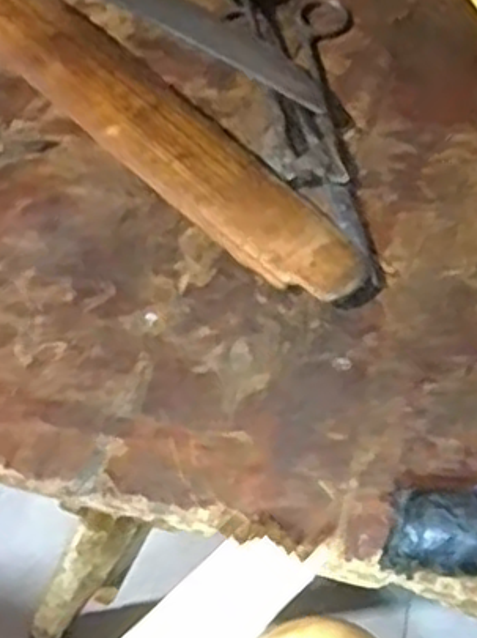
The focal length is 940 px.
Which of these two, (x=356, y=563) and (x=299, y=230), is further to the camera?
(x=299, y=230)

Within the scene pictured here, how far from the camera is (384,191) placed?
0.503 metres

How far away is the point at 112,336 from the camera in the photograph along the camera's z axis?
0.450 meters

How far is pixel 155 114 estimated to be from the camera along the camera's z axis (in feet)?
1.707

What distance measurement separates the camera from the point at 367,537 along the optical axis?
0.380 metres

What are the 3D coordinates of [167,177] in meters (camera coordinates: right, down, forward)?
(-0.035, -0.069, 0.496)

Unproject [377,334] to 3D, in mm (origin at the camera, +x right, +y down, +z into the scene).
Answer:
(65, 8, 447)

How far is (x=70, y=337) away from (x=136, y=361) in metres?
0.036

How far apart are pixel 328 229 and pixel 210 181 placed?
6.4cm

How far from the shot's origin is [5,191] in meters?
0.513

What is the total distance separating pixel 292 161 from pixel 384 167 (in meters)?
0.049

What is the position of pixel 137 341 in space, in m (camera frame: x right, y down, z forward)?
(-0.046, 0.011, 0.447)

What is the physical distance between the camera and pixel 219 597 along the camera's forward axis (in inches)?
12.43

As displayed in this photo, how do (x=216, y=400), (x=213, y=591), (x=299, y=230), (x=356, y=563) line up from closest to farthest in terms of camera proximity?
(x=213, y=591) < (x=356, y=563) < (x=216, y=400) < (x=299, y=230)

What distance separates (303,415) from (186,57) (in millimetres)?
242

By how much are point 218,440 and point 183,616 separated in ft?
0.361

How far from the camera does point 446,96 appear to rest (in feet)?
1.778

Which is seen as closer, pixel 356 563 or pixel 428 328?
pixel 356 563

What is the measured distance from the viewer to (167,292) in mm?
464

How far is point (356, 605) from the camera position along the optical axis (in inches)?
38.44

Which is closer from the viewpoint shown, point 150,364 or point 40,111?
point 150,364

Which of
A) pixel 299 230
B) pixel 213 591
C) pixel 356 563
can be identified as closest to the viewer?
pixel 213 591

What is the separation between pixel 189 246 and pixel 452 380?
146 millimetres
